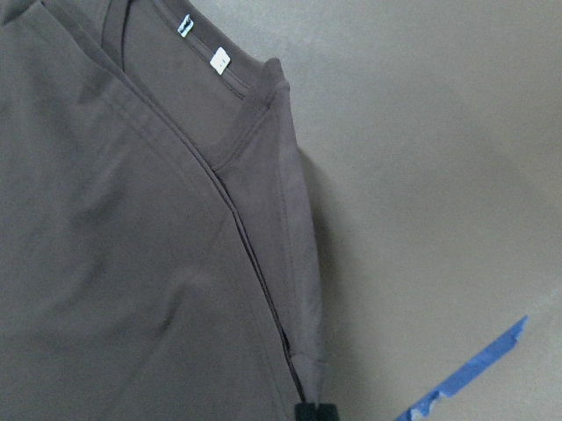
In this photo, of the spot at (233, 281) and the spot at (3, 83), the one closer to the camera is the spot at (233, 281).
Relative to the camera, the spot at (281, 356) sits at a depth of 22.6 cm.
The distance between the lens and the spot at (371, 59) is 27.3 cm.
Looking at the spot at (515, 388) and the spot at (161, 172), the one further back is the spot at (161, 172).
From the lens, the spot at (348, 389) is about 25.5 cm away.
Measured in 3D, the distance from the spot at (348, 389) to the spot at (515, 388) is 9.6 cm.
